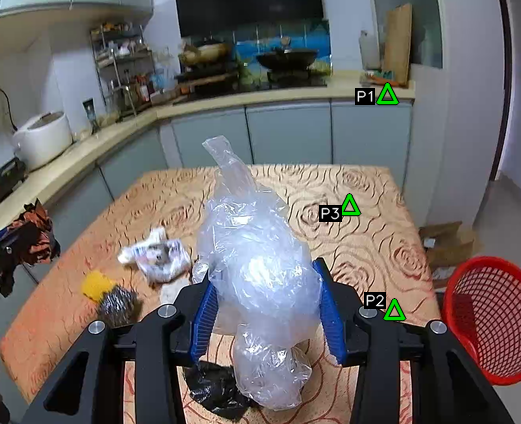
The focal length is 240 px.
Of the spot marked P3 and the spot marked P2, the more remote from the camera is the spot marked P3.
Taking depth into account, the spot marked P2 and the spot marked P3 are 21.5cm apart.
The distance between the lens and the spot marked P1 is 83.9cm.
